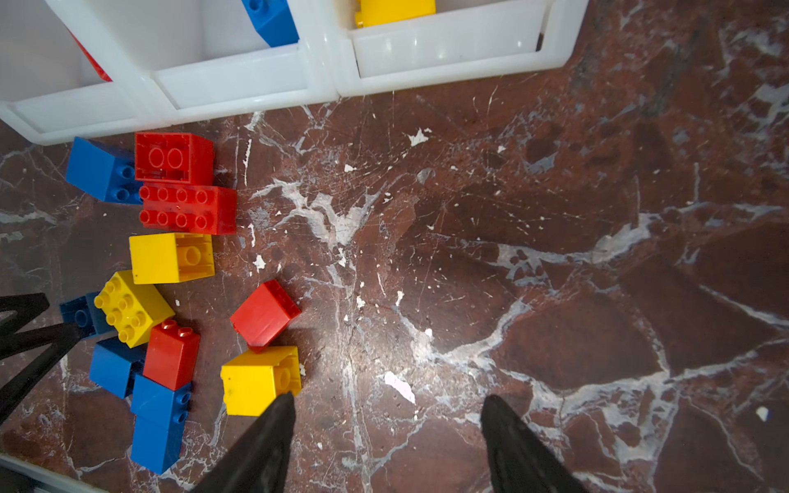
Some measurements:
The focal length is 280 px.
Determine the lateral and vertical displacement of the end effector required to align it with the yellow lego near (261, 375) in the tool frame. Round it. Left 8 cm, down 6 cm
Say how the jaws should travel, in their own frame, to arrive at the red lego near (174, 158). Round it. Left 15 cm, up 5 cm, forward 14 cm
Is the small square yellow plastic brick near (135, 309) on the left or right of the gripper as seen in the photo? Left
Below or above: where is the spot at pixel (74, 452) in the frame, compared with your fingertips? Below
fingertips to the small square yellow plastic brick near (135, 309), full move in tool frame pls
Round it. Left 19 cm, down 5 cm, forward 11 cm
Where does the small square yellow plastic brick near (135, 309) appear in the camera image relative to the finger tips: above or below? Above
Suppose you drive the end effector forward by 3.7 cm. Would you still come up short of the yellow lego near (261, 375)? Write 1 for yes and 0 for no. 1
